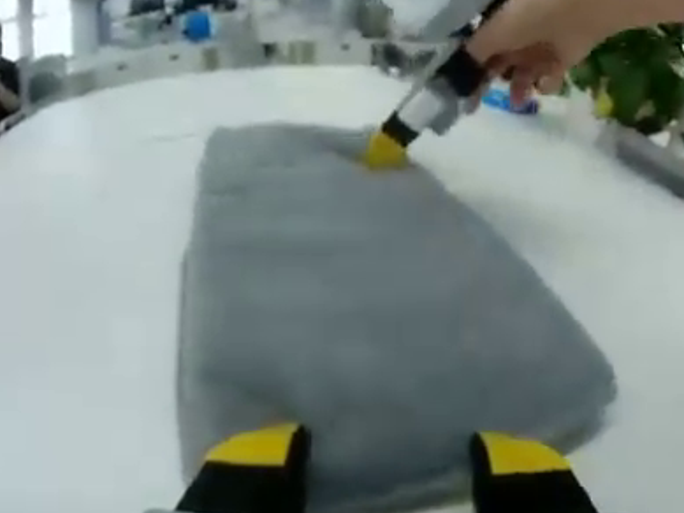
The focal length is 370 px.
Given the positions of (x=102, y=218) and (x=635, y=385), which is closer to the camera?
(x=635, y=385)

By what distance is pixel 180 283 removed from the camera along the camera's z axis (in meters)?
0.197

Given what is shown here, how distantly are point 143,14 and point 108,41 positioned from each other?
0.579 m

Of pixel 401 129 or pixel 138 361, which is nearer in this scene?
pixel 138 361

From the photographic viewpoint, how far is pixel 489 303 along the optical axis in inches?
6.52

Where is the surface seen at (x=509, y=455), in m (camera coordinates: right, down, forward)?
(0.045, 0.054, 0.084)

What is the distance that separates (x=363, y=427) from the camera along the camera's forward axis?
0.387ft

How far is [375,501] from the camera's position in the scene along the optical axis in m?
0.104

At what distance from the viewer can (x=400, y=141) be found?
0.290 metres

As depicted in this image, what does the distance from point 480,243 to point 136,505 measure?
0.216 meters

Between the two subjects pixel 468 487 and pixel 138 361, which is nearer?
pixel 468 487

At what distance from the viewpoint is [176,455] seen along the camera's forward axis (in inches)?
4.61

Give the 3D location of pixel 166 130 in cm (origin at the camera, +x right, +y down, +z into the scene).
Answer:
(-23.8, -16.9, 44.1)

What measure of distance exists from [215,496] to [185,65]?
260.4 centimetres

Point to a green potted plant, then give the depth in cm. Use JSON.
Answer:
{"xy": [647, 79], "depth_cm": 36.8}

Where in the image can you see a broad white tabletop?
(14, 325)

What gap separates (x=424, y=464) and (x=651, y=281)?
24.0 centimetres

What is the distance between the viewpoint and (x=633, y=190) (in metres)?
0.379

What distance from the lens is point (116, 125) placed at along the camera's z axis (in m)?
0.492
